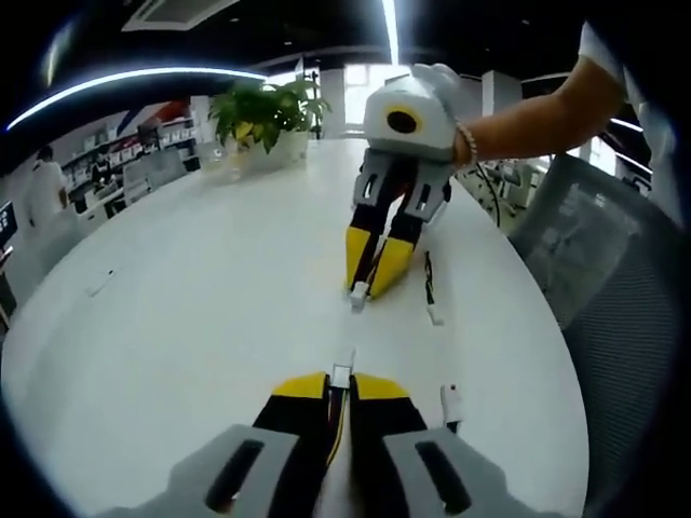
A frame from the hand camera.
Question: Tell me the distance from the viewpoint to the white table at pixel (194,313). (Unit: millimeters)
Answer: 171 mm

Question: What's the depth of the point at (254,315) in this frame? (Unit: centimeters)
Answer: 17.1 cm

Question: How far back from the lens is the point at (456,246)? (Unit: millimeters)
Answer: 250 mm

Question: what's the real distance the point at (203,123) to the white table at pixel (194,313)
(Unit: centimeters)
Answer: 707.2 cm

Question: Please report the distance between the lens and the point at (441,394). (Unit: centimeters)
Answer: 11.5 cm

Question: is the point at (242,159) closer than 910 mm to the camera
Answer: yes

